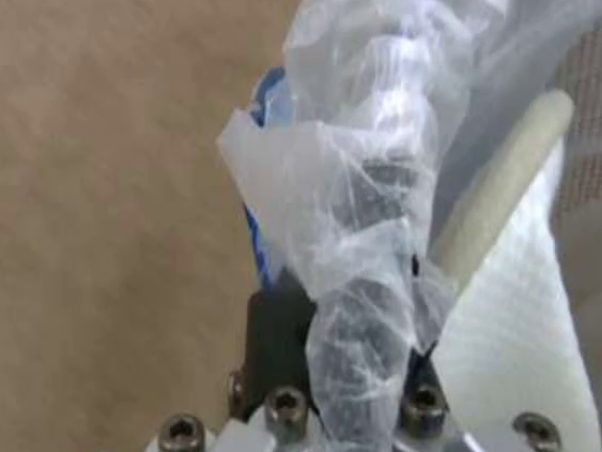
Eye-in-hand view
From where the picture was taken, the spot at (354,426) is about 3.8 inches away.
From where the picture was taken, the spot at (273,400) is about 3.9 inches away.
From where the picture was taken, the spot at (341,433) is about 3.8 inches away.
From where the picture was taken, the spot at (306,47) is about 5.2 inches away.
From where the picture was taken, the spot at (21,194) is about 16.0 inches away.
